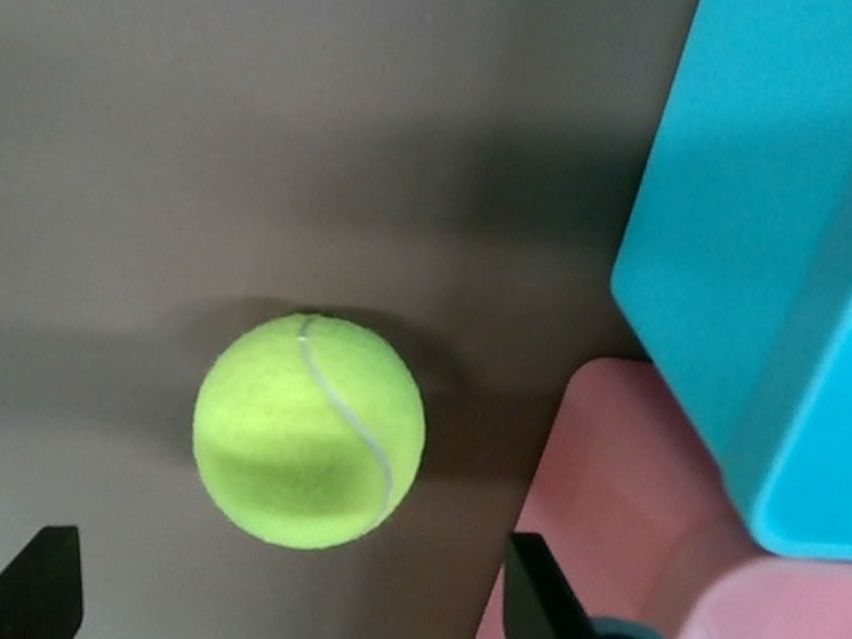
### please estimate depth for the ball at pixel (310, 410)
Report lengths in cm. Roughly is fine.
19 cm

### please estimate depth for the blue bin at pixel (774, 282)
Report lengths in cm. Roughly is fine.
14 cm

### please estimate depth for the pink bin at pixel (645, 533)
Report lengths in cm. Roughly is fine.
17 cm

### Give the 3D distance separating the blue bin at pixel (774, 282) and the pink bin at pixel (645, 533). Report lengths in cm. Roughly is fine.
7 cm

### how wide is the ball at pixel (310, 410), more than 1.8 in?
yes

